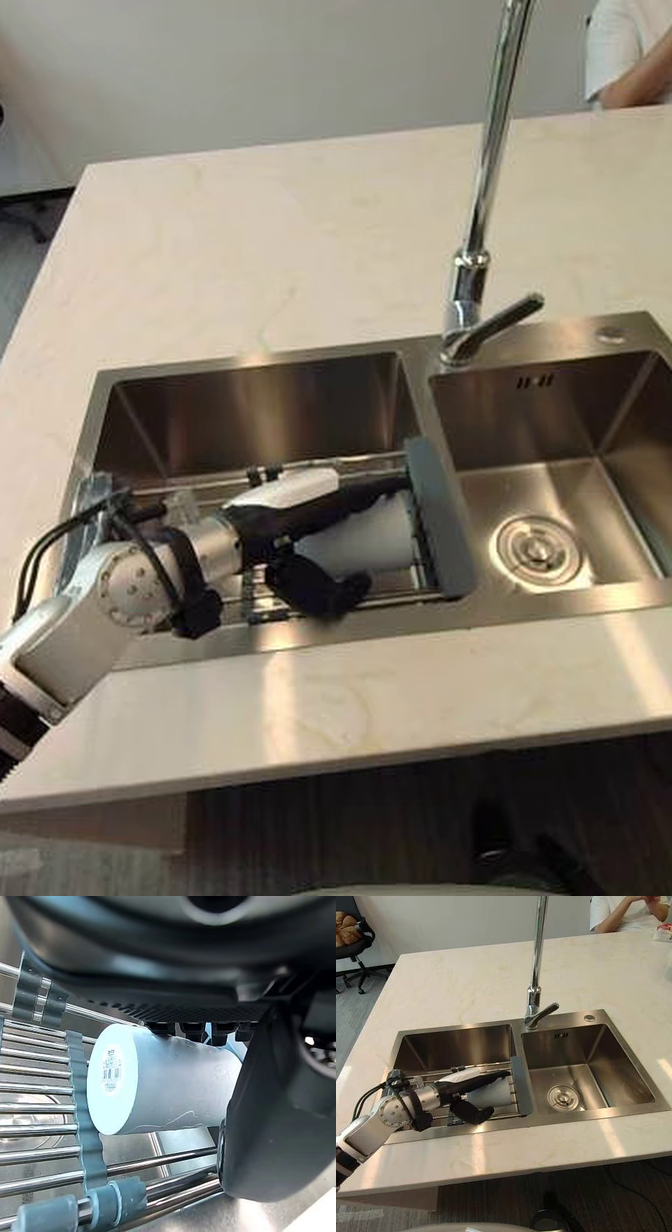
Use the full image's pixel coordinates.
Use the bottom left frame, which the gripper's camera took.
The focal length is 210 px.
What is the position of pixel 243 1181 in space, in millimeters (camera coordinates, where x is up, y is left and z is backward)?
(-39, -25, -66)

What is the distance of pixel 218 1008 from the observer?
0.061m

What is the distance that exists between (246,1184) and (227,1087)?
0.226 ft

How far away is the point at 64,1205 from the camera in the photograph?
7.9 centimetres

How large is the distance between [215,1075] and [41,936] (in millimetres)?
99

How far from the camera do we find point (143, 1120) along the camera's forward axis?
0.106m

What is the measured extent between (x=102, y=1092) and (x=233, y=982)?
9.8 centimetres

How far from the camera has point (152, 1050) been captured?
0.110 meters

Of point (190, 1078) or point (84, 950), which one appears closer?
point (84, 950)

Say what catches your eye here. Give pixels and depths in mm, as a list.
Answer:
- pale cup (154,1081): 104 mm

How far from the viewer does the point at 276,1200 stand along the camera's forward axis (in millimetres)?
67

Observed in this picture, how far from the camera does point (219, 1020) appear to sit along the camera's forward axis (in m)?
0.075

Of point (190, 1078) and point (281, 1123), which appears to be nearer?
point (281, 1123)

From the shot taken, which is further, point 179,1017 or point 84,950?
point 179,1017

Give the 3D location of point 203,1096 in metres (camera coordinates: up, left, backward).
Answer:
(-0.019, -0.021, -0.121)

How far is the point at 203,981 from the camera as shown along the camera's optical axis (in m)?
0.047

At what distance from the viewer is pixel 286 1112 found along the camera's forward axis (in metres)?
0.045

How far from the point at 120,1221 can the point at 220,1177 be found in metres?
0.043
